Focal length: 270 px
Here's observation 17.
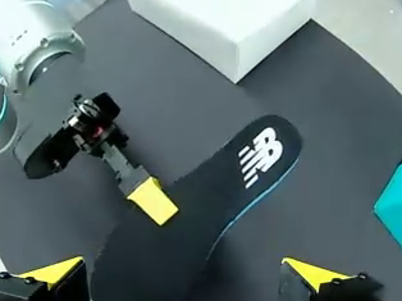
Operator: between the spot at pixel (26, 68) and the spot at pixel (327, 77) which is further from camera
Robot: the spot at pixel (327, 77)
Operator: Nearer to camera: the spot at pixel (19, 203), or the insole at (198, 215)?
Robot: the insole at (198, 215)
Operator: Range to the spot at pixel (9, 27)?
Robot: 21.1 cm
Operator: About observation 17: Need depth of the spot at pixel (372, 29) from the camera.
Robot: 153.3 cm
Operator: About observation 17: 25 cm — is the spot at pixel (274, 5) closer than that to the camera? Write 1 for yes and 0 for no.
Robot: 0
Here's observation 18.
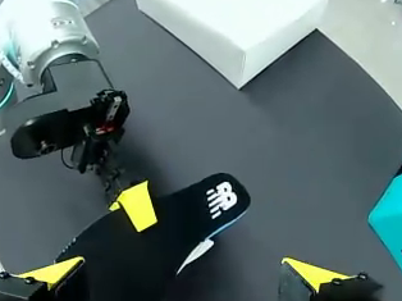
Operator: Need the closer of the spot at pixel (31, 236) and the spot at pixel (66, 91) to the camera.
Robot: the spot at pixel (66, 91)
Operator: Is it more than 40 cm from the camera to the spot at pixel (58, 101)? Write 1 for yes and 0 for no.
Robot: 0
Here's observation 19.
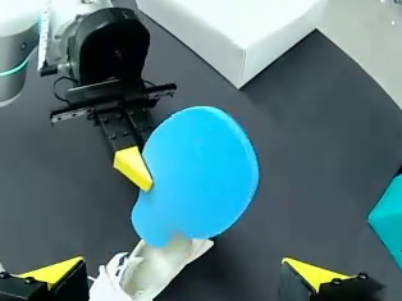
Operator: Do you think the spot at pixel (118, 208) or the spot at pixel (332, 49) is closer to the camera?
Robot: the spot at pixel (118, 208)
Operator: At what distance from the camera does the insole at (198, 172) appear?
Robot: 16.8 cm
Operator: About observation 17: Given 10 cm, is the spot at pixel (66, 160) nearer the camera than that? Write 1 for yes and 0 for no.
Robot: 0
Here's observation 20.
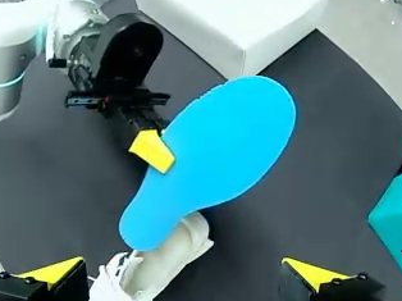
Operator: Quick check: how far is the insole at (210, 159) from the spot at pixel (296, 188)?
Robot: 33.5 cm
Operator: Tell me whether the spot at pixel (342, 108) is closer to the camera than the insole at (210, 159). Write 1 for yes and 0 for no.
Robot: 0
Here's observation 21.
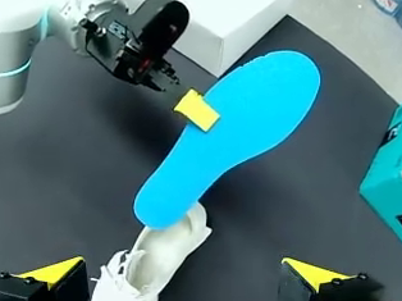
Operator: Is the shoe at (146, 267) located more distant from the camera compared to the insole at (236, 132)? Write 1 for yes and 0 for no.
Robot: 1
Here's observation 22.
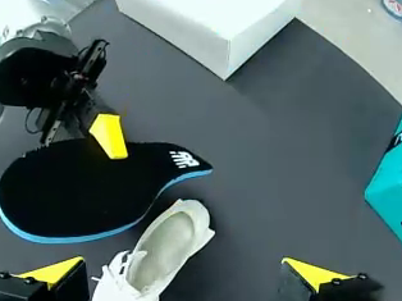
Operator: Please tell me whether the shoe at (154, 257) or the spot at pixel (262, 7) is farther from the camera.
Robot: the spot at pixel (262, 7)
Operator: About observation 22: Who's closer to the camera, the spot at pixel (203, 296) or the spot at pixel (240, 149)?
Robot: the spot at pixel (203, 296)
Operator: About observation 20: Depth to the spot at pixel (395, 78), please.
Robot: 146.9 cm
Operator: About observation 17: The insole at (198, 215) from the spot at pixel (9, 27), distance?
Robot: 27.5 cm
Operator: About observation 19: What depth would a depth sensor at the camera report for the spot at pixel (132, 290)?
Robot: 35.9 cm
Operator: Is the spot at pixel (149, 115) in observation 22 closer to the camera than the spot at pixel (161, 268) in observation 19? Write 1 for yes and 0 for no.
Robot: 0
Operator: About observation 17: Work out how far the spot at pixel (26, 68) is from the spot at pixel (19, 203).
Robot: 44.0 cm
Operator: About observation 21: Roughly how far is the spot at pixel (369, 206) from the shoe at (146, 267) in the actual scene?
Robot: 47.4 cm
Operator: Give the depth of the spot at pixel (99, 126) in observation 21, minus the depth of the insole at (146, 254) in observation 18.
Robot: 32.7 cm
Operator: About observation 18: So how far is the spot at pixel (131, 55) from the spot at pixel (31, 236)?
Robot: 48.1 cm
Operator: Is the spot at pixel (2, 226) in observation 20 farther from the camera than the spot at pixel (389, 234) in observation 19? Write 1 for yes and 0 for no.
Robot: 1
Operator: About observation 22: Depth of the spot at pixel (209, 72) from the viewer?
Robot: 58.6 cm
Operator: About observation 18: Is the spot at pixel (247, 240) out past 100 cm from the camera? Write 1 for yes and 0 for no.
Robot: 0
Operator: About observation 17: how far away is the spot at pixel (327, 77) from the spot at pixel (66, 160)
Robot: 55.7 cm
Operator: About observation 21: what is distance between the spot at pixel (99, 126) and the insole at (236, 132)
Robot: 37.0 cm
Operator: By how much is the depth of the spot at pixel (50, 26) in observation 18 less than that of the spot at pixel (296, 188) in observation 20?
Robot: 26.9 cm
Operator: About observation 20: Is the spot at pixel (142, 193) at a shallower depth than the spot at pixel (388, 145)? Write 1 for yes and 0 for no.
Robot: 1
